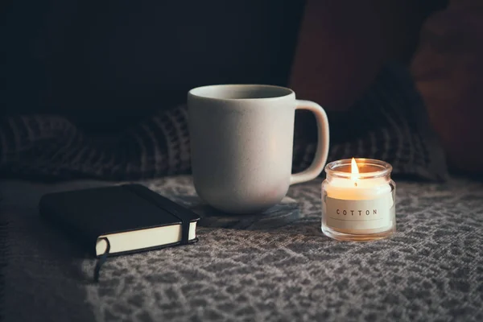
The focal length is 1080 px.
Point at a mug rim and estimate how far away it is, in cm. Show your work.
Pixel: (202, 96)
Endpoints: (187, 92), (294, 92)
Apparent size = 294 - 187 = 107 px
Real size: about 9.1 cm
Distance from the camera = focal length * real size / apparent size = 1080 * 9.1 / 107 = 91.9 cm
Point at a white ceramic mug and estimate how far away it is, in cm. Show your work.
Pixel: (249, 144)
Endpoints: (194, 178), (316, 104)
Apparent size = sqrt((316 - 194)^2 + (178 - 104)^2) = 143 px
Real size: about 11.9 cm
Distance from the camera = focal length * real size / apparent size = 1080 * 11.9 / 143 = 89.9 cm
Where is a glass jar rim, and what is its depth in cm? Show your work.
Pixel: (361, 163)
Endpoints: (325, 168), (392, 168)
Apparent size = 392 - 325 = 67 px
Real size: about 5.5 cm
Distance from the camera = focal length * real size / apparent size = 1080 * 5.5 / 67 = 88.7 cm
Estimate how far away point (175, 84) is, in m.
1.208
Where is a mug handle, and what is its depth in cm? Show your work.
Pixel: (320, 143)
Endpoints: (311, 179), (318, 105)
Apparent size = sqrt((318 - 311)^2 + (179 - 105)^2) = 74 px
Real size: about 6.5 cm
Distance from the camera = focal length * real size / apparent size = 1080 * 6.5 / 74 = 94.9 cm
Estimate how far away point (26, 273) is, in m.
0.820
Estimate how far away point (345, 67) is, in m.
1.160
